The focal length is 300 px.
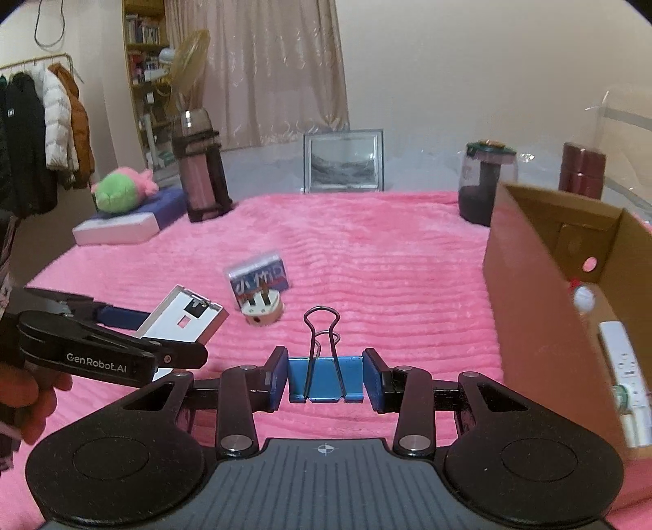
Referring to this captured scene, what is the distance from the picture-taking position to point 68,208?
120.4 cm

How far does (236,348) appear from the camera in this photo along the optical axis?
13.09 inches

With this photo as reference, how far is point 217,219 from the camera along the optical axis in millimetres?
687

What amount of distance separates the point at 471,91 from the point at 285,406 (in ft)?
4.389

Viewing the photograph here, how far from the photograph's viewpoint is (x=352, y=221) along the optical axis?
56.8cm

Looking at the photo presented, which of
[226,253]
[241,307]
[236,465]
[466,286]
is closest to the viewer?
[236,465]

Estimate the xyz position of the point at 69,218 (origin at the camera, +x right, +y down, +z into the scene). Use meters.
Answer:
(-1.414, -0.351, 1.221)

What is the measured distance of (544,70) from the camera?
0.820 meters

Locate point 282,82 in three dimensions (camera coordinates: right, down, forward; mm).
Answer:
(-286, -1354, 1736)

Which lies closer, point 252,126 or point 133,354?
point 133,354

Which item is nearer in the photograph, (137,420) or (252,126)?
(137,420)

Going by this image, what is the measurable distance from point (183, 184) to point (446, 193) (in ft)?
2.122

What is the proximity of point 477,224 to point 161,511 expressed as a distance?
1.995 feet

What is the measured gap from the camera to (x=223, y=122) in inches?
77.19

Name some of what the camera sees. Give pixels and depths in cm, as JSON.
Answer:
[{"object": "open cardboard box", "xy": [542, 309], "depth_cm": 17.4}, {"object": "blue wrapped pack", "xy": [258, 279], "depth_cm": 39.2}, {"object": "white three-pin plug", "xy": [261, 312], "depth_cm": 36.0}, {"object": "plush toy", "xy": [122, 191], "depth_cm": 68.1}, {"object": "dark jar", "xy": [484, 188], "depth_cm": 49.9}, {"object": "tall flask", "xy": [200, 179], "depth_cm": 67.7}]

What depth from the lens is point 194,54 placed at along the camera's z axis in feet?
4.206

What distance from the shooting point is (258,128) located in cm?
194.1

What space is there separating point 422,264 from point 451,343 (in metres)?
0.162
